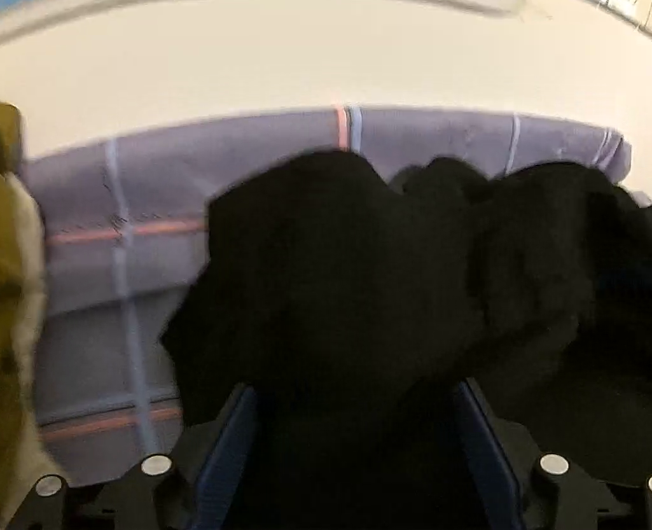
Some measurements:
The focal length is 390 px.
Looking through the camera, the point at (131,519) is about 5.4 cm away.
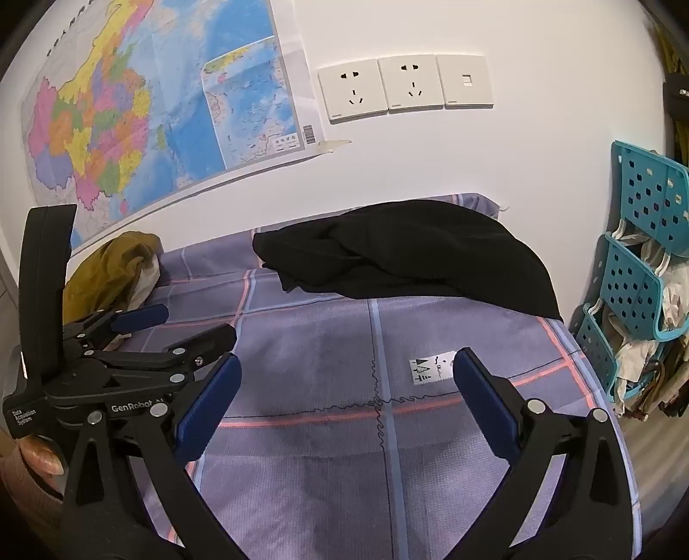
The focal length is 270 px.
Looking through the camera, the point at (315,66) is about 28.1 cm away.
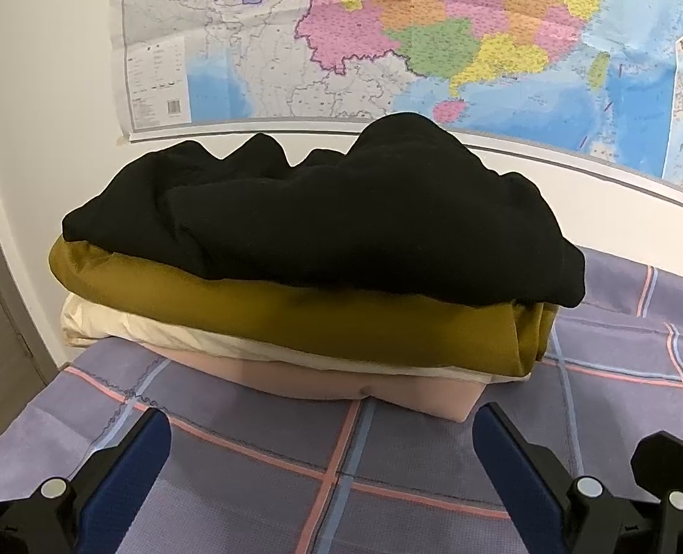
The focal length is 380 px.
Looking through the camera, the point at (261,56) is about 44.6 cm away.
